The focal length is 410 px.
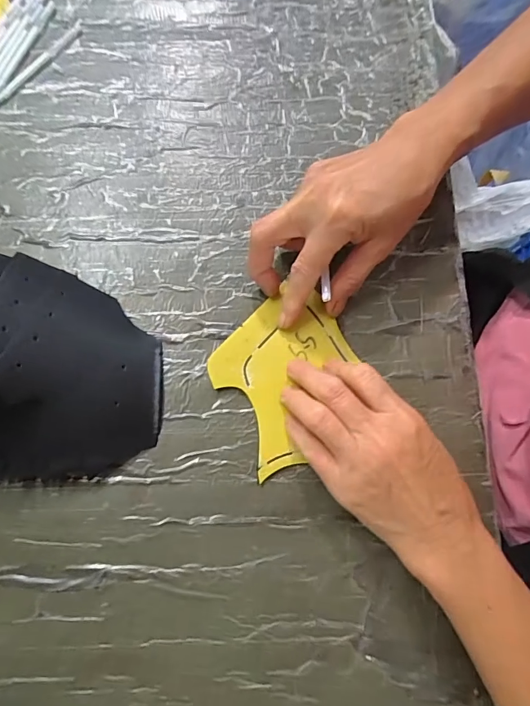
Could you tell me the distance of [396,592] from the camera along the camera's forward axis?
0.269 m

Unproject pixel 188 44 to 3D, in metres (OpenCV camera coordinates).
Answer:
(-0.068, -0.264, 0.369)

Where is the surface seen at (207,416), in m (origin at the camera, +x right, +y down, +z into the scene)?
(-0.042, 0.047, 0.292)

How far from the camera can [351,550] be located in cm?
27.3

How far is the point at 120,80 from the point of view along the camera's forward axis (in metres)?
0.354

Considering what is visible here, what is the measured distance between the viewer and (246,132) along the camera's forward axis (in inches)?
13.95

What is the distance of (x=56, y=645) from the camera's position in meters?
0.244

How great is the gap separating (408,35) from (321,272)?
25.6 cm

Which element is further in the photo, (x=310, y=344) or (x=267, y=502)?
(x=310, y=344)

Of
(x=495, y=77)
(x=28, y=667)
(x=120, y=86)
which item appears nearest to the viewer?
(x=28, y=667)

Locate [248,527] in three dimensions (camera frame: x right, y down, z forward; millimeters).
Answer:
(-12, 120, 274)

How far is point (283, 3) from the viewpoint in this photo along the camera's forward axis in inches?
15.21

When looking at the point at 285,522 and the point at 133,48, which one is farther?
the point at 133,48

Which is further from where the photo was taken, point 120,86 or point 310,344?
point 120,86

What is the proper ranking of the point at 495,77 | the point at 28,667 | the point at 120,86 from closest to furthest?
the point at 28,667
the point at 495,77
the point at 120,86

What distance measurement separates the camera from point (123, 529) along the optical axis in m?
0.266

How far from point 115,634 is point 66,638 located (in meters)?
0.031

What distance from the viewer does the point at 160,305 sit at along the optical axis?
0.311 m

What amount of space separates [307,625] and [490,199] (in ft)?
1.729

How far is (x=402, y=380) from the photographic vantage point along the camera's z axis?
1.008ft

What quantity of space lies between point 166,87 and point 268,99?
0.286 ft

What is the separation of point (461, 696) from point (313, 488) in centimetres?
15.6

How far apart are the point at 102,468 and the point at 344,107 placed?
34.7 cm
